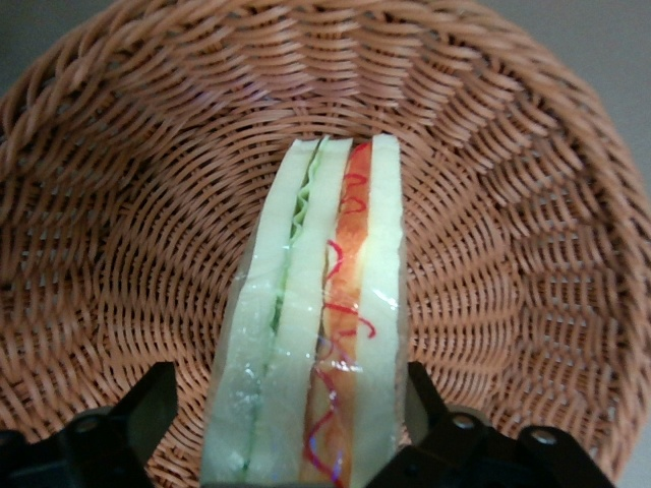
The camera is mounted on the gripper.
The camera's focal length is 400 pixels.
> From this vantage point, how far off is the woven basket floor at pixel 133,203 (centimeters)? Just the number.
19
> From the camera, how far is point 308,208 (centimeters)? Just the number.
14
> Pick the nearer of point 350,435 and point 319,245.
point 350,435
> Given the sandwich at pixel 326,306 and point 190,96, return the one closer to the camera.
sandwich at pixel 326,306
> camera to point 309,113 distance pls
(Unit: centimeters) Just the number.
18
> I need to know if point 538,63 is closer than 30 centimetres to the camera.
Yep.
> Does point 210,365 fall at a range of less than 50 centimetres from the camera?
Yep.
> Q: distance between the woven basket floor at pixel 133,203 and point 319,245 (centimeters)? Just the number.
11
